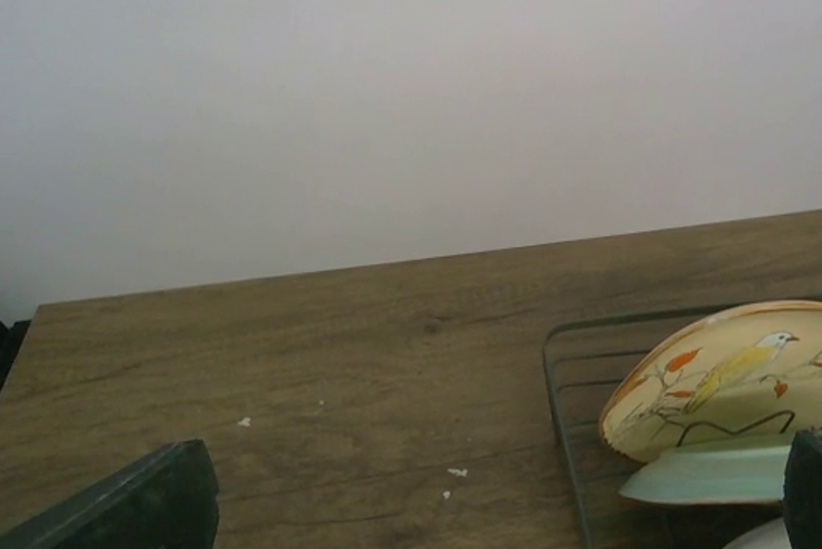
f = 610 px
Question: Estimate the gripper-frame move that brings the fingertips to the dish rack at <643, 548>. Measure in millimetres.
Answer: Right 106 mm, down 308 mm, forward 239 mm

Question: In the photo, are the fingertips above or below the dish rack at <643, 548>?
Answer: Above

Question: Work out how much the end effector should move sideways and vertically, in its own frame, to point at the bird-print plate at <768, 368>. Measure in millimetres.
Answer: Right 187 mm, down 177 mm

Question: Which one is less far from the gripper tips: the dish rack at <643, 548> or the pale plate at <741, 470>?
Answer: The pale plate

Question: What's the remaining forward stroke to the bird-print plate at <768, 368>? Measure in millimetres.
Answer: 275 mm

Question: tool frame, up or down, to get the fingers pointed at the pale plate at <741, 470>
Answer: Down

